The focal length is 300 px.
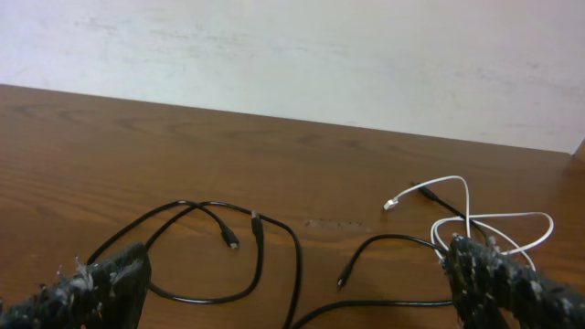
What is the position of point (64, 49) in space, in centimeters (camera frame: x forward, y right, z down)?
(58.3, -44.7, -22.5)

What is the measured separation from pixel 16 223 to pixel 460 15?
26.75 inches

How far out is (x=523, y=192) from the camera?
464 millimetres

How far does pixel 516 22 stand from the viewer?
0.490 m

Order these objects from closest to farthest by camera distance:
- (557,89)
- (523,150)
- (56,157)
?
(56,157), (557,89), (523,150)

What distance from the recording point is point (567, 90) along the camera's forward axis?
536 millimetres

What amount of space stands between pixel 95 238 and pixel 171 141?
0.221 metres

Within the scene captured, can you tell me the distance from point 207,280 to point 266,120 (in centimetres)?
38.2

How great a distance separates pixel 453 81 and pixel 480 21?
0.339ft

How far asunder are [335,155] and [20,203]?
1.400ft

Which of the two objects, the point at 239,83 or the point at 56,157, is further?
the point at 239,83

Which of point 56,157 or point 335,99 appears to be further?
point 335,99

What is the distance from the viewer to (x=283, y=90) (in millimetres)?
583

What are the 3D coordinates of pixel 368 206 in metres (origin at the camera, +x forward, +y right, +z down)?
(0.397, 0.106, 0.058)

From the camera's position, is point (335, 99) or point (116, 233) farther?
point (335, 99)

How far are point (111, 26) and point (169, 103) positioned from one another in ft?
0.555

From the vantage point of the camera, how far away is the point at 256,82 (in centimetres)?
58.1

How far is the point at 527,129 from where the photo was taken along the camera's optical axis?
0.579m

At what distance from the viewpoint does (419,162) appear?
0.512m

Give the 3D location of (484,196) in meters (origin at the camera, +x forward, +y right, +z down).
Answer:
(0.443, 0.294, 0.050)

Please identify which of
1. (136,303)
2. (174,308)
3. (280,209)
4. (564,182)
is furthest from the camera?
(564,182)

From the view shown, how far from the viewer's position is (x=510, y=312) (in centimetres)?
6.8

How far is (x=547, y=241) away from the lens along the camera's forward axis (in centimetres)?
37.0
